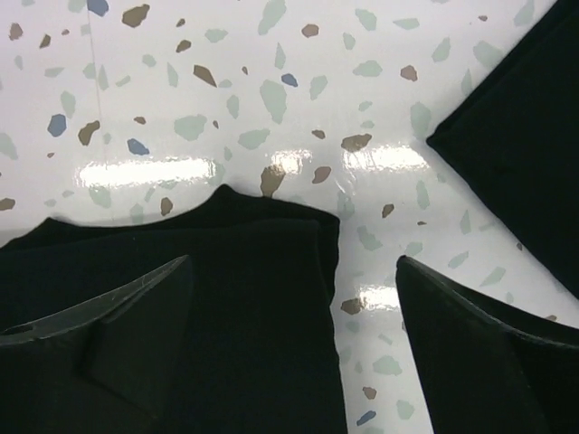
What depth would a depth sensor at the camera report for the point at 448,272?
(a) 23.2 cm
(b) 42.6 cm
(a) 23.2 cm
What depth would a depth sensor at the camera report for the point at 61,146?
(a) 38.8 cm
(b) 63.9 cm
(c) 23.6 cm
(c) 23.6 cm
What depth would a depth sensor at the camera report for the point at 243,97?
(a) 44.6 cm
(b) 89.0 cm
(c) 22.4 cm
(c) 22.4 cm
What depth would a depth sensor at the camera report for the point at 102,56?
(a) 22.6 cm
(b) 49.5 cm
(a) 22.6 cm
